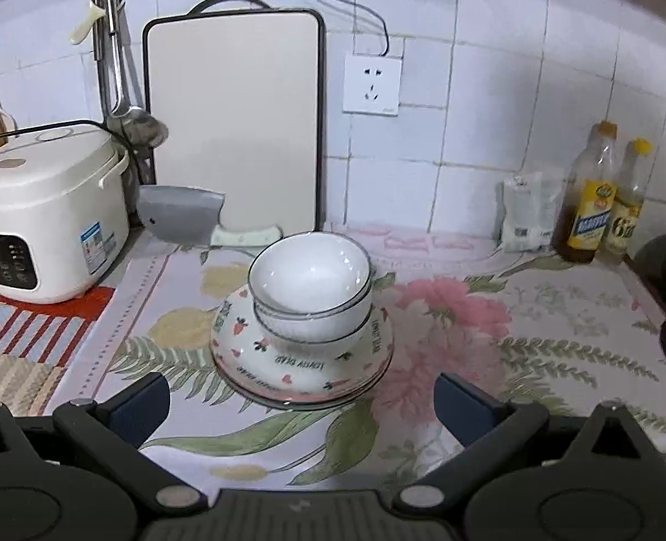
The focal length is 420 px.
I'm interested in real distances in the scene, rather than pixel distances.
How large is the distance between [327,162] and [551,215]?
404 mm

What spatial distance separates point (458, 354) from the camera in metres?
0.487

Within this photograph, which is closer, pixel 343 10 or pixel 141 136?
pixel 343 10

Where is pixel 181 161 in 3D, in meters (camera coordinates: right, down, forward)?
(-0.239, -0.176, 0.618)

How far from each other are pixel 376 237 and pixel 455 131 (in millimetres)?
222

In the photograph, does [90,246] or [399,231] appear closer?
[90,246]

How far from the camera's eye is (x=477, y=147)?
0.638 metres

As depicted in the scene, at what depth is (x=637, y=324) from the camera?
1.780 feet

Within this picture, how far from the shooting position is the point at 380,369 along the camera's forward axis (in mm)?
413

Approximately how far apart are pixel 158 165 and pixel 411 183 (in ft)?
1.376

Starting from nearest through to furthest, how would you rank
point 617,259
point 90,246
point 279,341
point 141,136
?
point 279,341 < point 90,246 < point 141,136 < point 617,259

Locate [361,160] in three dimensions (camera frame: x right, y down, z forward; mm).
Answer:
(48, -178, 662)

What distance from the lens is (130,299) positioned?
0.533 metres

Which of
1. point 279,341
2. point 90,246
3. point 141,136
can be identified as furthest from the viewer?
point 141,136

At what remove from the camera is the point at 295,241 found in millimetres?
444

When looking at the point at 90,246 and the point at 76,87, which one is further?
the point at 76,87

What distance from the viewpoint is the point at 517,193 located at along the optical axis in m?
0.640

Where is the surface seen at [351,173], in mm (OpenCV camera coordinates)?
(32, -159, 676)

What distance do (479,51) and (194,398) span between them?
617 millimetres

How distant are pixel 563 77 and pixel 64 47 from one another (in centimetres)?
83.8

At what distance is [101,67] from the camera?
53.7 cm

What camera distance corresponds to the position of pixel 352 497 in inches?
2.38

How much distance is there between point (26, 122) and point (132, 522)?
33.35 inches
